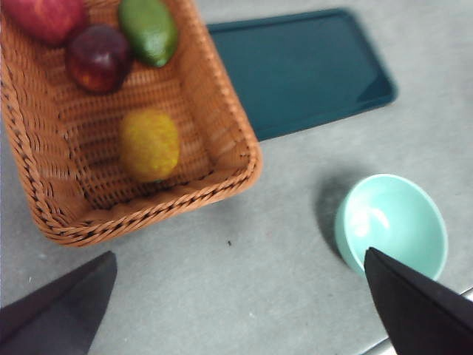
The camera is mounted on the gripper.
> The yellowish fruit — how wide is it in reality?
About 54 millimeters.
